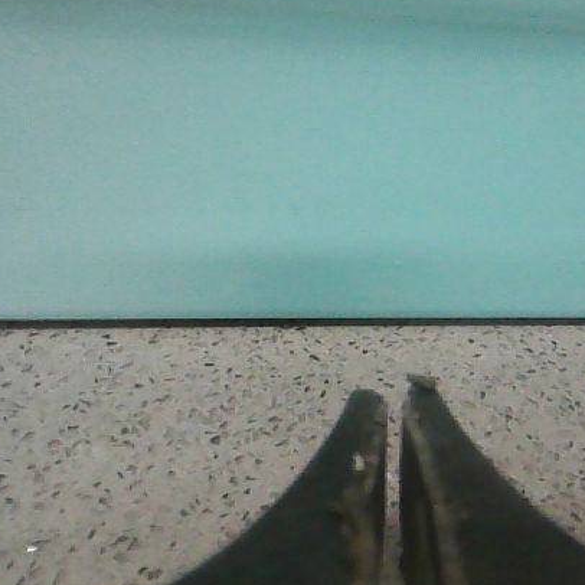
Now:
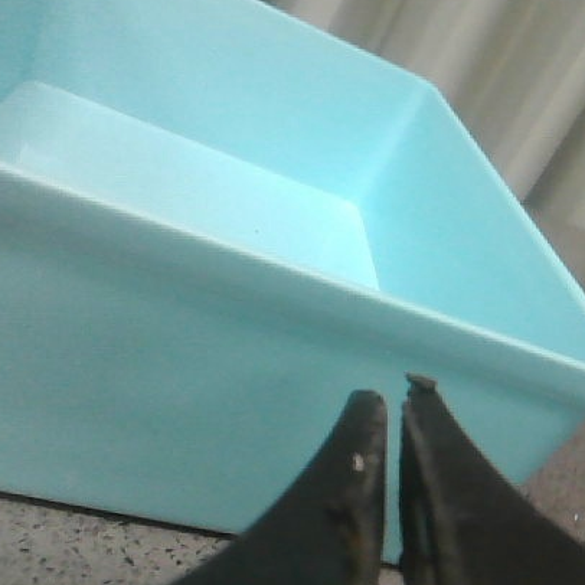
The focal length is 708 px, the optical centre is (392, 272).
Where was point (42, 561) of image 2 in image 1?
[227, 372]
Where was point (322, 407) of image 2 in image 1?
[459, 132]
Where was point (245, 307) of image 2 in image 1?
[334, 19]
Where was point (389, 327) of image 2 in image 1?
out of view
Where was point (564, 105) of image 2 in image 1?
out of view
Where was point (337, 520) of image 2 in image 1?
on the gripper
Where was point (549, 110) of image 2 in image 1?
out of view
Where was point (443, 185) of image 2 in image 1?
out of view
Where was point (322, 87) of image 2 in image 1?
out of view
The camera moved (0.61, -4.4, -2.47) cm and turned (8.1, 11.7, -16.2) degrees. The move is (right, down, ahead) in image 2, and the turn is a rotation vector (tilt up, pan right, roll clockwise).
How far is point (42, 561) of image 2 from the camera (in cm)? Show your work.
Same point in image 1: (227, 372)
Lens distortion: small
Corrected for the turn = (227, 372) rotated by (-8.1, -11.7, 16.2) degrees = (20, 410)
Parallax in y = 410 - 561 = -151 px
Pixels from centre = 410 - 272 = 138 px
Depth = (focal length * move down - pixels from centre * move ahead) / parallax = (708 * (-4.4) - 138 * (-2.47)) / (-151) = (-3115.2 - (-340.86)) / (-151) = -2774.34 / (-151) = 18.4 cm
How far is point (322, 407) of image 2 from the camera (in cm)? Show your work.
Same point in image 1: (459, 132)
Lens distortion: small
Corrected for the turn = (459, 132) rotated by (-8.1, -11.7, 16.2) degrees = (338, 237)
Parallax in y = 237 - 407 = -170 px
Pixels from centre = 237 - 272 = -35 px
Depth = (focal length * move down - pixels from centre * move ahead) / parallax = (708 * (-4.4) - (-35) * (-2.47)) / (-170) = (-3115.2 - 86.45) / (-170) = -3201.65 / (-170) = 18.8 cm
